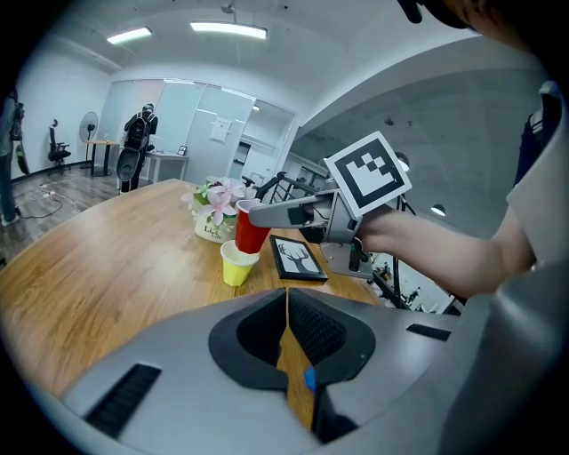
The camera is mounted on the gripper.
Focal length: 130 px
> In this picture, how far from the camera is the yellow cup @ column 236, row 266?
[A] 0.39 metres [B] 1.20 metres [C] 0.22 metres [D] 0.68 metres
C
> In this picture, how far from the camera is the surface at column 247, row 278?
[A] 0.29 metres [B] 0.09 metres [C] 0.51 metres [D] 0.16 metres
A
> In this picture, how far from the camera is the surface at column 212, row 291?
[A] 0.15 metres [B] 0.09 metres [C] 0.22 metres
C
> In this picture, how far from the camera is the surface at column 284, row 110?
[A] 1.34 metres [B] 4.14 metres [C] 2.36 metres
C
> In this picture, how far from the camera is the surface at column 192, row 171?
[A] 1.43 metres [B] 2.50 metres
B
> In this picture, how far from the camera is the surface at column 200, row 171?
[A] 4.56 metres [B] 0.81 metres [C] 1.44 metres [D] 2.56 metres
D
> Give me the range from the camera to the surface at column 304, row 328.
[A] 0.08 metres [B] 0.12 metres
A
